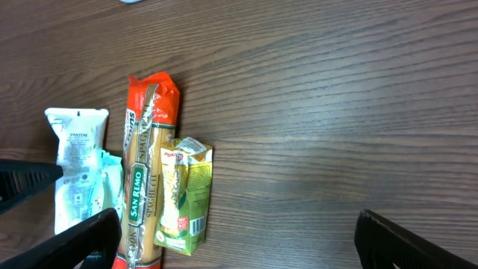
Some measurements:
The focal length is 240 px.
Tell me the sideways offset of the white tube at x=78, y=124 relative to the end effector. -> left 0.227 m
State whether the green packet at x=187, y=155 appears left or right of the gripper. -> left
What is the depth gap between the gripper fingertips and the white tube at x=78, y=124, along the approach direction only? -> about 0.244 m
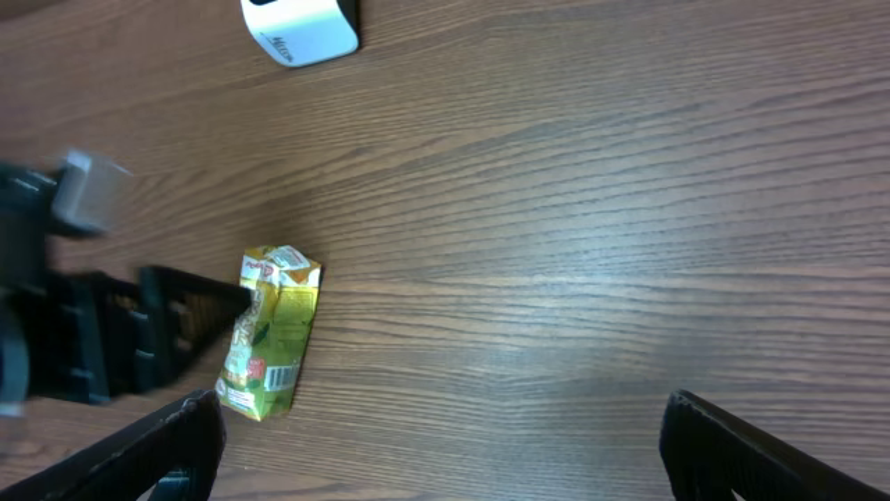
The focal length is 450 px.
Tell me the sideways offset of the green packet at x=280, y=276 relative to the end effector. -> left 0.132 m
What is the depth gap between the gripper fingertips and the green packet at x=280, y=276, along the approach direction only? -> about 0.251 m
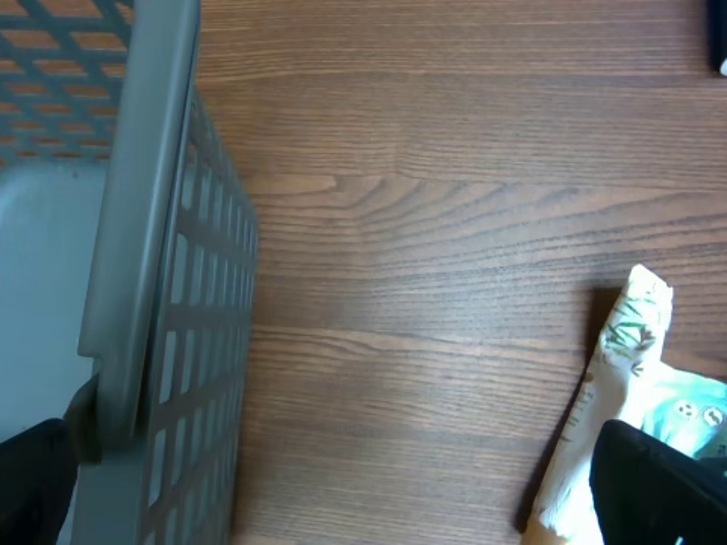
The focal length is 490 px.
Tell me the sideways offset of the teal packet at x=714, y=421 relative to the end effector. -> right 0.255 m
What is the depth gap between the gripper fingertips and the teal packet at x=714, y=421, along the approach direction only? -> about 0.174 m
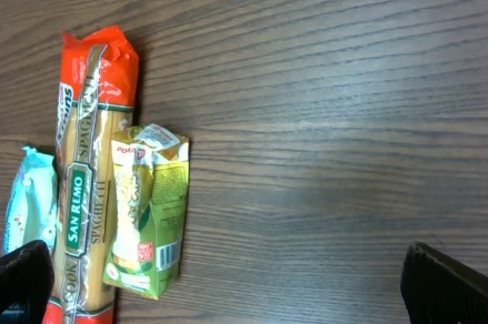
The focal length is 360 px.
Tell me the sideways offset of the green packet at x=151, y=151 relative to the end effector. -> left 0.059 m
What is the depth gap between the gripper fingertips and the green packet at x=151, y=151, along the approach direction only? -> about 0.178 m
